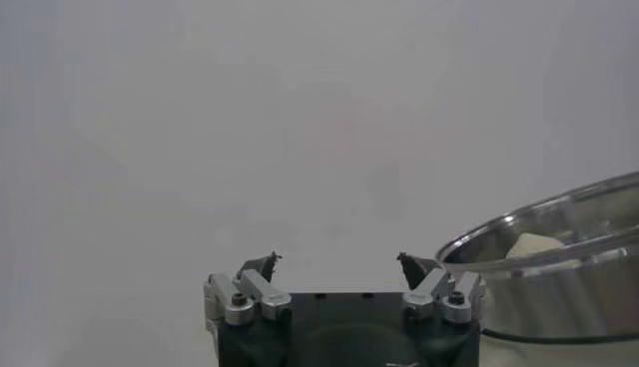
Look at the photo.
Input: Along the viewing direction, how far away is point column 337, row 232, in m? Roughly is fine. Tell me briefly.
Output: Close to 0.62 meters.
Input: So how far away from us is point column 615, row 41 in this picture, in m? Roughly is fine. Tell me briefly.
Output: That's 0.72 meters.
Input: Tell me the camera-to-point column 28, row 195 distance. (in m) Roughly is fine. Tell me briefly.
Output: About 0.58 meters from the camera.
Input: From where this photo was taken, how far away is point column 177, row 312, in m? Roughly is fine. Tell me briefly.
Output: About 0.59 meters from the camera.
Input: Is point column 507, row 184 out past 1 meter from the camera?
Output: nope
